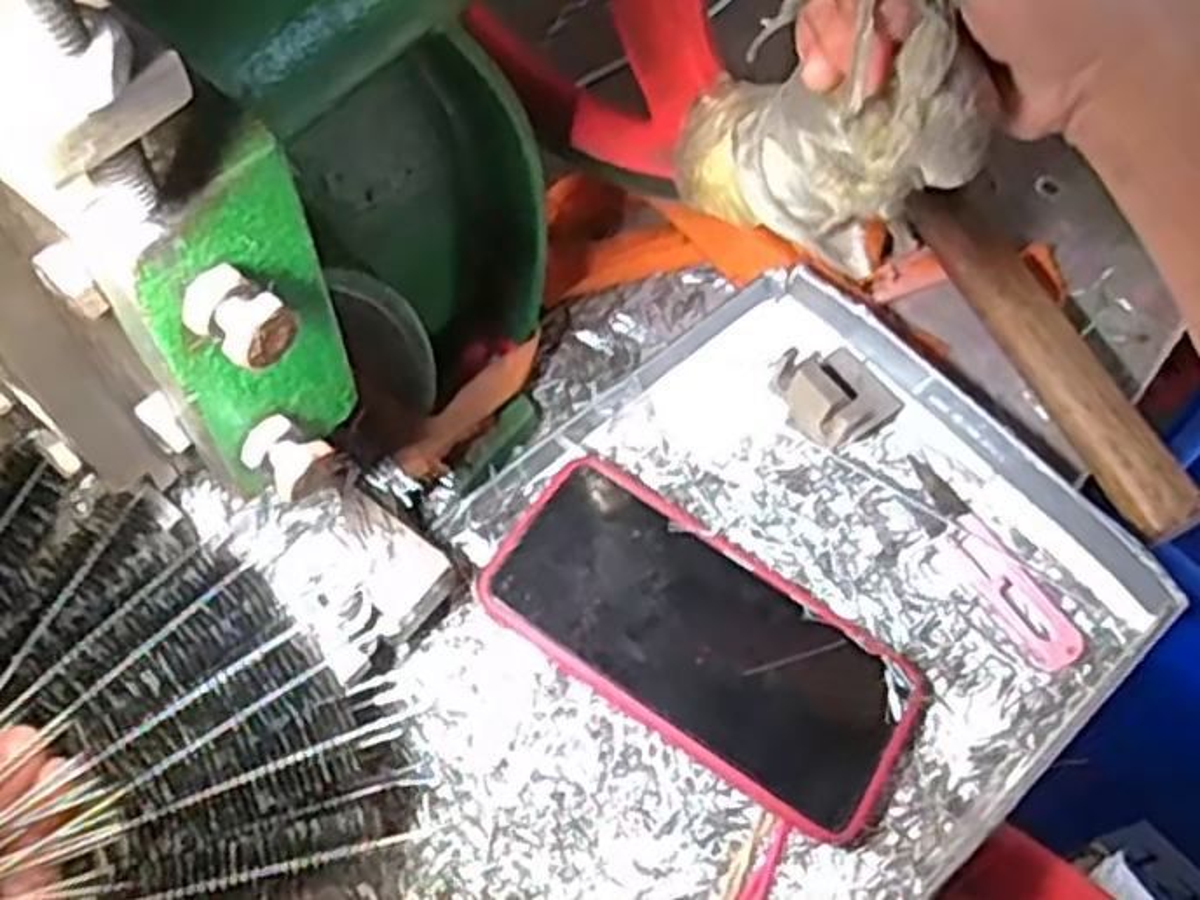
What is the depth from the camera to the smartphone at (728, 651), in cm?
41.9
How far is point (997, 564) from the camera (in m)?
0.46
